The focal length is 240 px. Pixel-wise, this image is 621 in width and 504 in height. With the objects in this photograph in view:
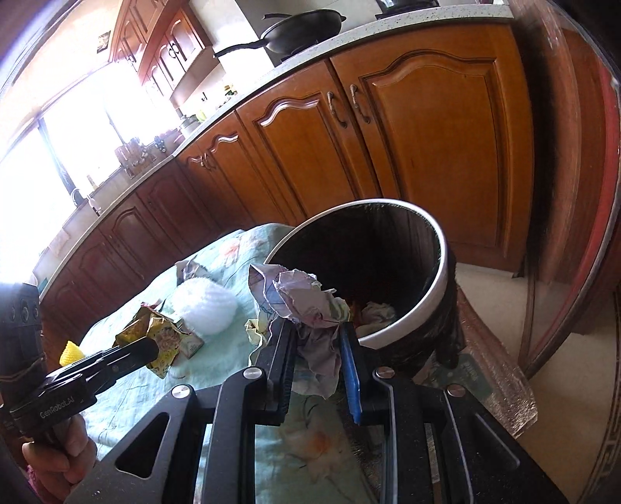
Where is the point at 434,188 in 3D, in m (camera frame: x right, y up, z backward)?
(0.324, 0.210, -0.571)

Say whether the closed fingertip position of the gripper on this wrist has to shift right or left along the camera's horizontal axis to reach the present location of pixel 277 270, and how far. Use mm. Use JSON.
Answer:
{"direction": "left", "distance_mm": 21}

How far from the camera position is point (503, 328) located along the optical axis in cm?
51.1

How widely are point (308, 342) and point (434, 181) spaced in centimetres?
60.5

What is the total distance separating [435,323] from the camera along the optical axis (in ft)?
0.555

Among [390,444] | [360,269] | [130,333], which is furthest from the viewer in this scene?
[360,269]

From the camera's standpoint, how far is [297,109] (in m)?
0.609

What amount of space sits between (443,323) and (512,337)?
1.850ft

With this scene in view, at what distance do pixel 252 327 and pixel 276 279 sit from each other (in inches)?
1.45

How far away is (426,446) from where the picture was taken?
4.4 centimetres

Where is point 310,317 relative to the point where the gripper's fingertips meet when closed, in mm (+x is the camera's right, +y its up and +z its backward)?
(-3, 12, 17)

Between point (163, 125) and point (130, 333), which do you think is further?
point (163, 125)

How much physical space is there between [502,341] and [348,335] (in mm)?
663

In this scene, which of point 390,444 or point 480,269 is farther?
point 480,269

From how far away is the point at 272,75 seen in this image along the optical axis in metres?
0.529

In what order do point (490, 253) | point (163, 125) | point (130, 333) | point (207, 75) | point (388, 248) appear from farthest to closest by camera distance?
point (163, 125) → point (207, 75) → point (490, 253) → point (388, 248) → point (130, 333)

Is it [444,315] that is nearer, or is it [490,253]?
[444,315]

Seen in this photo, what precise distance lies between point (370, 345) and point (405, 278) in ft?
0.599

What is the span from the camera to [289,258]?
0.303 meters

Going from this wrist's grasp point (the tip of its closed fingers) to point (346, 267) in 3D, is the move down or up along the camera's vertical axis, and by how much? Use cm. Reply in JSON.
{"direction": "up", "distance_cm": 3.4}

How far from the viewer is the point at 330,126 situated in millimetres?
604

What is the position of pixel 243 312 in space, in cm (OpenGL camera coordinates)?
(-8.2, -5.4, -26.3)

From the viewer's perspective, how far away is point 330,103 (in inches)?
20.45

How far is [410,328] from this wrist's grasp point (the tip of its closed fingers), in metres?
0.077

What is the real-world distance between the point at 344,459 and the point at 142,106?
258.9 centimetres

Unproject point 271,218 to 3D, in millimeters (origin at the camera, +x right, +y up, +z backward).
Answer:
(-220, 237, -1189)

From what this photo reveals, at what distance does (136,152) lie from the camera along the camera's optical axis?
1.329 m
